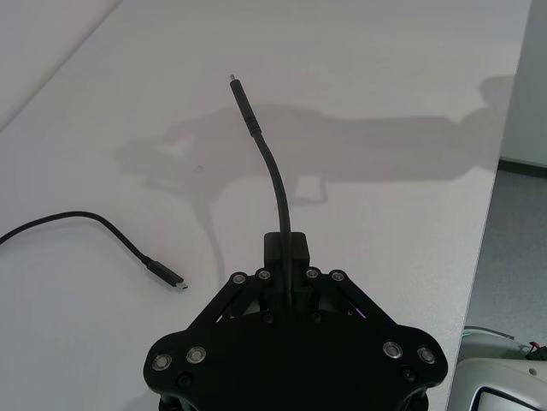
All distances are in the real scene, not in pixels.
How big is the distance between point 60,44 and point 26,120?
15.4 centimetres

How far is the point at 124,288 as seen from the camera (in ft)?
0.815

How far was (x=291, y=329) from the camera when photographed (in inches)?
4.30

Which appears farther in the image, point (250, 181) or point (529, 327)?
point (529, 327)

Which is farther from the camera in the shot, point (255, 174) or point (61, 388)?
point (255, 174)

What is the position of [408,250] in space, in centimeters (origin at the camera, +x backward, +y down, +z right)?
(-25.5, 3.3, 10.4)

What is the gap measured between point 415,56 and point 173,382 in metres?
0.413

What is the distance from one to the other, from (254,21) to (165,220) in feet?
1.007

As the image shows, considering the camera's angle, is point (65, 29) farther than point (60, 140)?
Yes

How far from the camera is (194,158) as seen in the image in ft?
1.011

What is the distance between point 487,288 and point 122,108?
3.798 feet

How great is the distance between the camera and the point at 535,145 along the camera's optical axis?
3.794 ft

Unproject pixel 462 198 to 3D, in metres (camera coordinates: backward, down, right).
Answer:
(-0.279, -0.007, 0.159)

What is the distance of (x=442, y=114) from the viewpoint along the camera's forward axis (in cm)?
33.3

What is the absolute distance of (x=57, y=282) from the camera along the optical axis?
256 millimetres

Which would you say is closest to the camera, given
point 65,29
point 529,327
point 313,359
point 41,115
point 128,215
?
point 313,359

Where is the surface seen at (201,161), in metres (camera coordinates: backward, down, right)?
(-0.306, -0.041, -0.065)

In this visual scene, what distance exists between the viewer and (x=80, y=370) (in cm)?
22.4

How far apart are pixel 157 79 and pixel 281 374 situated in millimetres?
364

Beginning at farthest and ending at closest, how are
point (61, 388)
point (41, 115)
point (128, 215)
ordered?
point (41, 115) → point (128, 215) → point (61, 388)

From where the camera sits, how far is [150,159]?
1.013ft

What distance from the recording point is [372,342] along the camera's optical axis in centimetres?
10.5

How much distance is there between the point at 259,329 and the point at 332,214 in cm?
17.5
